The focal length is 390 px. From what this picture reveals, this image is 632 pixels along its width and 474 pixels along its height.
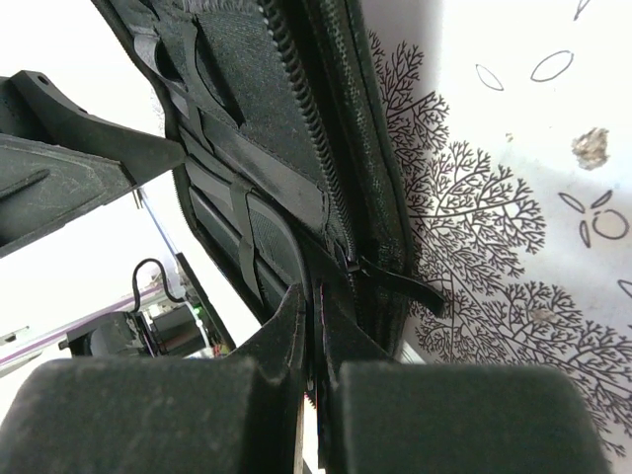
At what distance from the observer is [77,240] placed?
2.180ft

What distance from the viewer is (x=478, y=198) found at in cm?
8.9

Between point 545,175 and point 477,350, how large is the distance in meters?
0.05

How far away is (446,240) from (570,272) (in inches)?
1.21

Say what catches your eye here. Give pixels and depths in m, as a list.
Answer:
- comb (283, 248): 0.168 m

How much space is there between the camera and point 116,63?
0.40 metres

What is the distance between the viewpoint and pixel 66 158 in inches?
6.94

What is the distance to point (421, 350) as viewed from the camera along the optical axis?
0.426 ft

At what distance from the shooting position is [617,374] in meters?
0.08

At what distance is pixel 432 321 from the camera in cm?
12.0

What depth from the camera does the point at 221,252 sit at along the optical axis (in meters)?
0.26

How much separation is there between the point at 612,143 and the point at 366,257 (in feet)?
0.21

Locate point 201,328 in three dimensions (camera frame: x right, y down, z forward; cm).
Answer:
(-13.7, 10.4, 46.4)

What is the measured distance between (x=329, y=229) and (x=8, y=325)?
0.81m

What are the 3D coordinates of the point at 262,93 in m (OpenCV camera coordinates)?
(-0.016, -0.044, 0.116)

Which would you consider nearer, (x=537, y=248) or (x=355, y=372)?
(x=355, y=372)

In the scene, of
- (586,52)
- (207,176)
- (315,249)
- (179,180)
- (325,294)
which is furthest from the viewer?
(179,180)

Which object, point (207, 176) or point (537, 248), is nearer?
point (537, 248)
